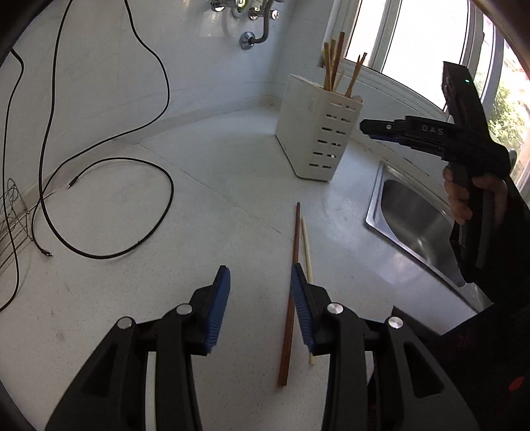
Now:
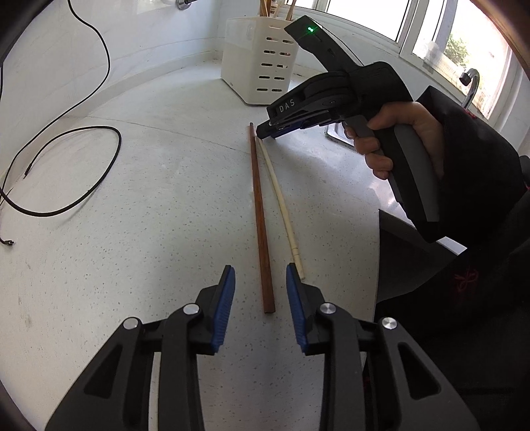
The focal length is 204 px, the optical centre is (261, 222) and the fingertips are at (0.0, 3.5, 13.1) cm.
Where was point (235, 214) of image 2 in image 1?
[271, 302]
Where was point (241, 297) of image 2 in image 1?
[262, 370]
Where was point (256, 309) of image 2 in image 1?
[272, 381]
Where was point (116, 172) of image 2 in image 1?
[166, 229]
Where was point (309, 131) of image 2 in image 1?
[350, 216]
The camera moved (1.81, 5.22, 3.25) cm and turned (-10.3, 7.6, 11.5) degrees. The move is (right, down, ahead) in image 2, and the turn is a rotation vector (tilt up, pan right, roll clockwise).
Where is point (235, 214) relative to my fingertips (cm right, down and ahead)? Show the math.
Same point in image 1: (271, 302)
Lens distortion: too large to triangulate
Depth by eye ≈ 18.2 cm
Right of the camera = (x - centre x) * depth / focal length = (235 - 261) * 18.2 / 204 = -2.3 cm
Down from the camera = (y - centre y) * depth / focal length = (214 - 222) * 18.2 / 204 = -0.7 cm
Offset = (right, down, depth) - fingertips = (-2.3, -0.7, 18.2) - (0.0, 3.5, 13.1) = (-2.3, -4.2, 5.1) cm
Is that point where the fingertips would close? no
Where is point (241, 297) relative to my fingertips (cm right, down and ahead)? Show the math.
Same point in image 1: (262, 370)
Lens distortion: too large to triangulate
Depth by eye ≈ 14.1 cm
Right of the camera ≈ -1.5 cm
Down from the camera ≈ 5.4 cm
Offset = (right, down, depth) - fingertips = (-1.5, 5.4, 14.1) - (0.0, 3.5, 13.1) = (-1.5, 1.9, 1.0) cm
Is that point where the fingertips would close? no
